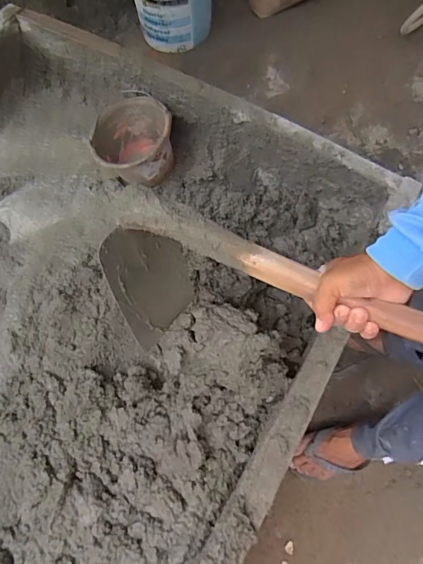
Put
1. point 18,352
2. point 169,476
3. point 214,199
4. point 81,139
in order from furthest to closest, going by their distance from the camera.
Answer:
1. point 81,139
2. point 214,199
3. point 18,352
4. point 169,476

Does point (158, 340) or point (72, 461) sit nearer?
point (158, 340)

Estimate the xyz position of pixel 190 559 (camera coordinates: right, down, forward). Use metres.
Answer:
(-0.041, 0.449, 0.785)

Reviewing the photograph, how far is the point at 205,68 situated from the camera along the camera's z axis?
54.65 inches

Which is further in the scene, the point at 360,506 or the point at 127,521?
the point at 360,506

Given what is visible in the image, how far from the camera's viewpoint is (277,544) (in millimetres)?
1032

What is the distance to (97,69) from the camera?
114.6cm

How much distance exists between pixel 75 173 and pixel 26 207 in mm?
173

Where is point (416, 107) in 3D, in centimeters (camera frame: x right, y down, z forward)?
(62.3, -54.4, 127.6)

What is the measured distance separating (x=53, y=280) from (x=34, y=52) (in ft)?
2.599

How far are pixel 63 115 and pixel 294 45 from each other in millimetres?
850

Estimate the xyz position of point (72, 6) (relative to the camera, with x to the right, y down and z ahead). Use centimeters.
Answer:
(-54.1, -107.9, 144.3)

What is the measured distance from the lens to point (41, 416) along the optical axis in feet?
2.849

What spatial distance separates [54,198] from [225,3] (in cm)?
97.5

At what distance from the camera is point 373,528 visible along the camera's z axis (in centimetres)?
102.8

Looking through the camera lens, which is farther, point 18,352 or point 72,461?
point 18,352

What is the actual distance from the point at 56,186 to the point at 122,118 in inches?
11.17

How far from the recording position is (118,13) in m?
1.481

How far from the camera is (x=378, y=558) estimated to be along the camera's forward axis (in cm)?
100.8

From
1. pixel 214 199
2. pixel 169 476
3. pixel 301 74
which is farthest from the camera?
pixel 301 74

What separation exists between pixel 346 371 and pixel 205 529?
0.509 m

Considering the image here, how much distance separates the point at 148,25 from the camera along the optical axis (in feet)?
4.430

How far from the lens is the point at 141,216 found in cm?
58.0
